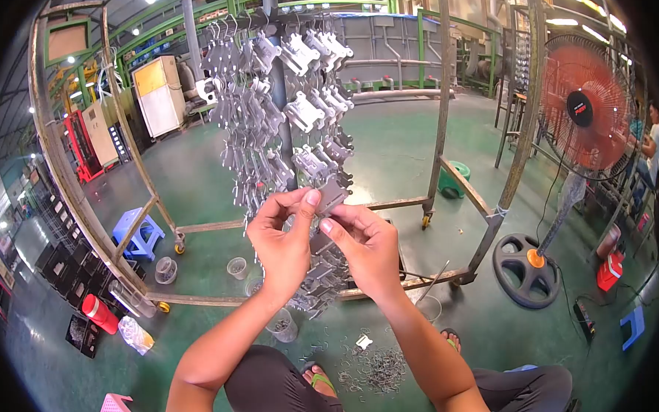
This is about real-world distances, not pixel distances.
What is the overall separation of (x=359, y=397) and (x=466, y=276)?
61.7 cm

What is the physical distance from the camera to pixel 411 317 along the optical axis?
264 millimetres

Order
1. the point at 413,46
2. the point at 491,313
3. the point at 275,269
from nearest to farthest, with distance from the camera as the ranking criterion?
the point at 275,269
the point at 491,313
the point at 413,46

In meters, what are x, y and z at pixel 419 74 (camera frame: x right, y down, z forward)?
(1.643, -2.400, 3.410)

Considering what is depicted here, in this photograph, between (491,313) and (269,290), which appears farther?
(491,313)

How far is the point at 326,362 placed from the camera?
0.681 m

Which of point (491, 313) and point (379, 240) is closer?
point (379, 240)

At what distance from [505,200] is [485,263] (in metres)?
0.554

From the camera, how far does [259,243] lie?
25.6 centimetres

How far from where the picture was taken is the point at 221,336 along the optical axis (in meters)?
0.250

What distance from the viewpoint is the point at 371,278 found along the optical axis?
0.872 ft

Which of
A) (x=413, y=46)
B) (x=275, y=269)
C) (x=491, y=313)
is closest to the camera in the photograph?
(x=275, y=269)

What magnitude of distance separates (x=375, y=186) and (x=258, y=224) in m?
1.371

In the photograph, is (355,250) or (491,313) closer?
(355,250)

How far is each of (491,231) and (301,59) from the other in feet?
2.416

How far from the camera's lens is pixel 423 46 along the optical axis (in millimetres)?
3006

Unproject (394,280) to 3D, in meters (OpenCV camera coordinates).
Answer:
(0.082, 0.094, 0.269)

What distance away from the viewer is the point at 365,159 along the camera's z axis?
1.930 meters

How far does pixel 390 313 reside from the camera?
10.54 inches

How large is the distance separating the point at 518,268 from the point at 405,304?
1.021 metres

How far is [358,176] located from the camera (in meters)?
1.704

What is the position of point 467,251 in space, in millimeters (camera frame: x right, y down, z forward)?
(743, 244, 1049)

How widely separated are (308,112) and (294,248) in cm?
18.6
